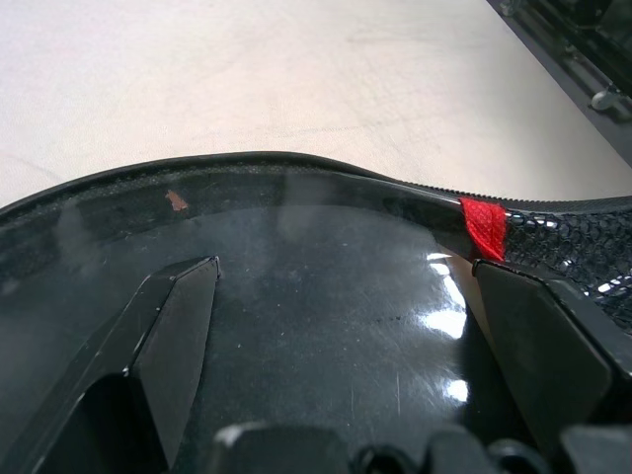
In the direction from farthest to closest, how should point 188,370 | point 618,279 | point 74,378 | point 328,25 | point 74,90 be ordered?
point 328,25 → point 74,90 → point 618,279 → point 188,370 → point 74,378

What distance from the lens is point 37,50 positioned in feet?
0.609

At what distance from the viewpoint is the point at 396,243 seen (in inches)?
4.39

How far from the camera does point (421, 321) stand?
0.328ft

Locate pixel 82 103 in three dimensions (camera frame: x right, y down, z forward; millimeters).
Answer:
(-98, -58, 163)

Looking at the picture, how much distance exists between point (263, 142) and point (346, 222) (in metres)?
0.059

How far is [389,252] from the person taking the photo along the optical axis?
110mm

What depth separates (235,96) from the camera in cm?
17.0

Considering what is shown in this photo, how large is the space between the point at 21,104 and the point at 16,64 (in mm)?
33

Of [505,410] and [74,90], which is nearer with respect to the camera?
[505,410]

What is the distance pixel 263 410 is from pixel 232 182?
0.218 ft

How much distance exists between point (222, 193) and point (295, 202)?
2.3cm

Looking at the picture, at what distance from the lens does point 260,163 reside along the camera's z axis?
0.120 meters

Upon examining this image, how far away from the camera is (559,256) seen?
0.103 meters

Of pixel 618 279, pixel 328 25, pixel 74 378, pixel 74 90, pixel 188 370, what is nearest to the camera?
pixel 74 378

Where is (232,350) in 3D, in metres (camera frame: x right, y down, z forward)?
(-0.020, 0.027, 0.096)

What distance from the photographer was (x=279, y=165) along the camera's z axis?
11.9 centimetres

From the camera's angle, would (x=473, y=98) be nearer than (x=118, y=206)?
No

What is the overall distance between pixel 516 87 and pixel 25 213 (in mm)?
205

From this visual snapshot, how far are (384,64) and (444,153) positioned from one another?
66mm

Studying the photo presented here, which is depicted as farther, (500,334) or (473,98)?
(473,98)

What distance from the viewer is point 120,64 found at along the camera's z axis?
7.14 inches

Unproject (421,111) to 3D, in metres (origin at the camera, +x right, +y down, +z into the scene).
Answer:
(0.047, -0.057, 0.169)
